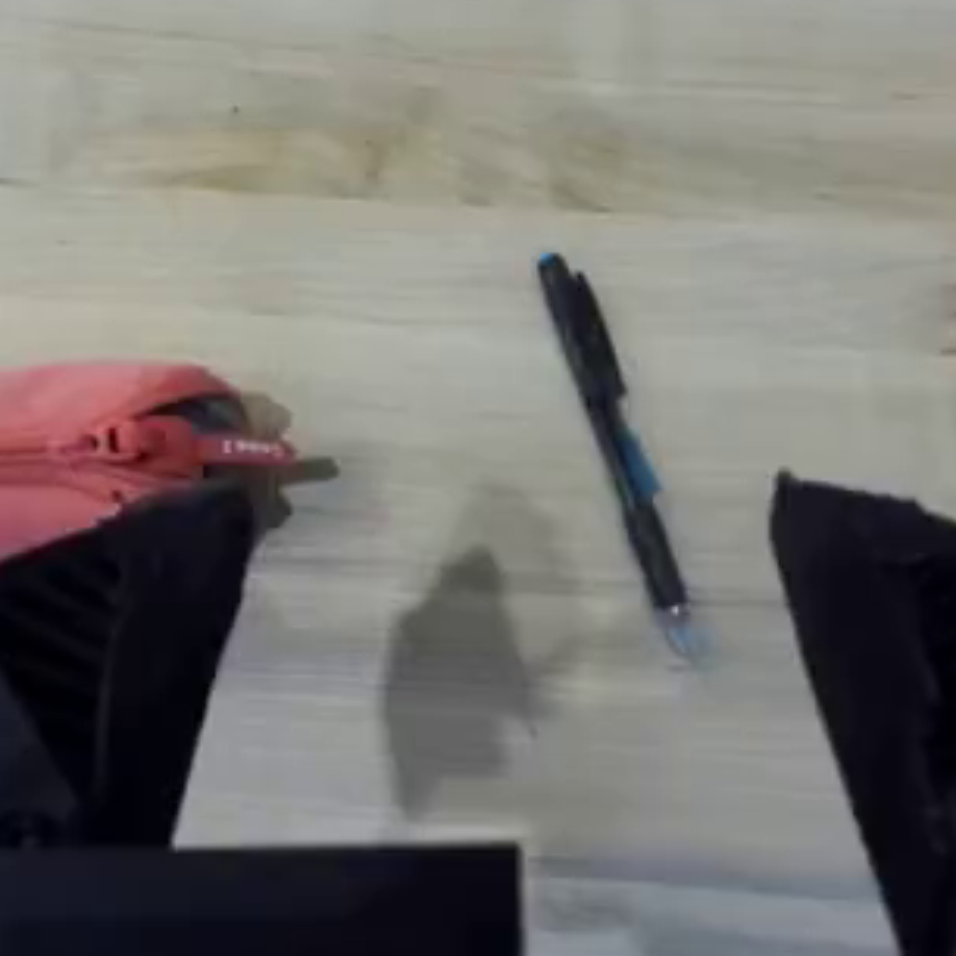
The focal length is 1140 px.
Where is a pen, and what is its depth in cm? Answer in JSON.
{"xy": [570, 298], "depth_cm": 39.4}
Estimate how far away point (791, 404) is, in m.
0.39
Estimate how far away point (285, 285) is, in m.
0.41
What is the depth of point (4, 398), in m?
0.33
